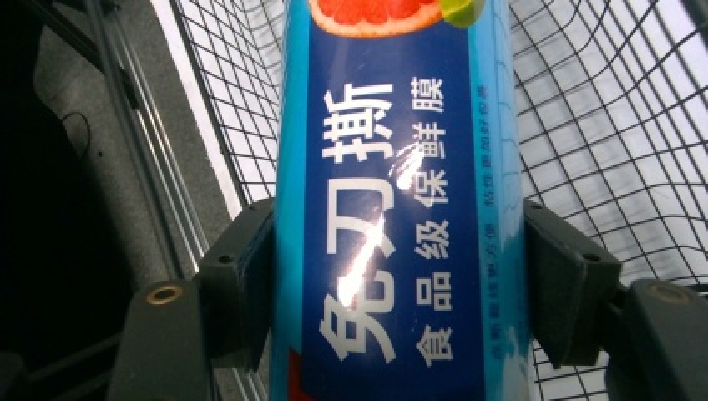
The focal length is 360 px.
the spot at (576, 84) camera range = 6.5 in
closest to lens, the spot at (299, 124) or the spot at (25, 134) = the spot at (299, 124)
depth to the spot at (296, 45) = 3.0 in
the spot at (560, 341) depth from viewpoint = 2.9 in
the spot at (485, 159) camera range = 2.7 in
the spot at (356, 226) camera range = 2.6 in
